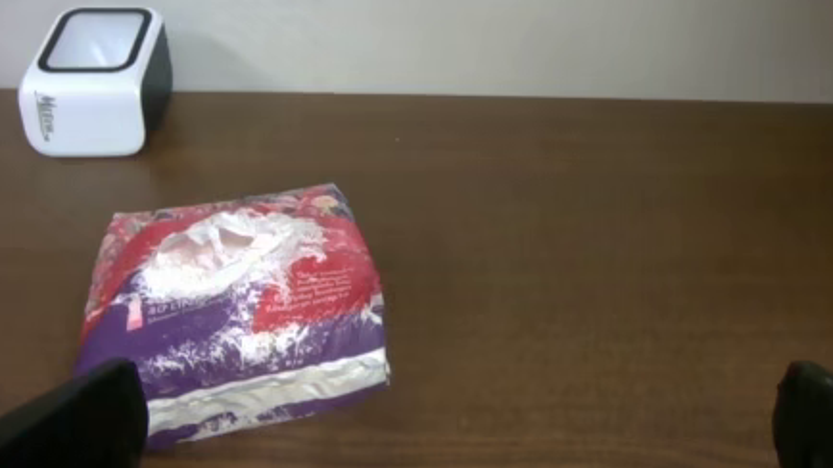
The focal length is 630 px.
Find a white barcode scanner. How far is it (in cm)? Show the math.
Pixel: (96, 83)
Edges: (22, 82), (171, 82)
Size in the image = 171 − 22 = 149 px
Physical size ≈ 11.6 cm
Distance = focal length × physical size ÷ size in the image = 630 × 11.6 ÷ 149 = 49.0 cm
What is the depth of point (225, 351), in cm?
25.6
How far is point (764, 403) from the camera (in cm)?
30.8
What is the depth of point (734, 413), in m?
0.303
